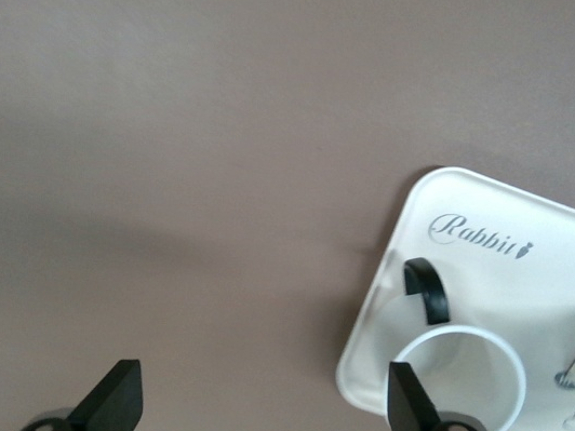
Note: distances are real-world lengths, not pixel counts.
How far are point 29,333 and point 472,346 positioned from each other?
384 millimetres

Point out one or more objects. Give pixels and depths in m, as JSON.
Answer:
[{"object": "handle", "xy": [425, 290], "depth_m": 0.279}]

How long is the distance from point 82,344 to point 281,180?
0.752ft

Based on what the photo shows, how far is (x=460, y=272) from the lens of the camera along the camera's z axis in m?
0.348

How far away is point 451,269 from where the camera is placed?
0.348m

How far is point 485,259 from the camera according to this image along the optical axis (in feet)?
1.135

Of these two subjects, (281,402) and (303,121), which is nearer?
(303,121)

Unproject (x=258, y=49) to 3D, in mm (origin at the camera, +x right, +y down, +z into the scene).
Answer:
(-22, -127, 323)

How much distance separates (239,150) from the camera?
0.337 meters

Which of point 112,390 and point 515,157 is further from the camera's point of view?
point 515,157

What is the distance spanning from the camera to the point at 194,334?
365mm

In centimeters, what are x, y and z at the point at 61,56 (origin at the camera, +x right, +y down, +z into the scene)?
(-17.6, -12.3, 32.7)

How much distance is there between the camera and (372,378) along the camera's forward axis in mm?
362

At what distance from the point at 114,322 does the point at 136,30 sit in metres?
0.242

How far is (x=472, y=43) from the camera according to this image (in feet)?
1.047

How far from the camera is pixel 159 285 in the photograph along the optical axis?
0.358m

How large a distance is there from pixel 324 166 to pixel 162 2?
0.175m

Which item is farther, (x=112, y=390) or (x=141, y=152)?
(x=141, y=152)
